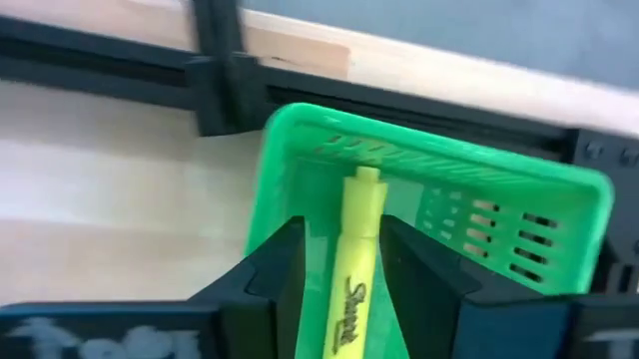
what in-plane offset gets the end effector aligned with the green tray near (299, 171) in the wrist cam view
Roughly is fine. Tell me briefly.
Adjust 18 millimeters left and 10 millimeters up.
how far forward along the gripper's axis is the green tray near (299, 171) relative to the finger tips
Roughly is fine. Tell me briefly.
Something like 34 millimeters.
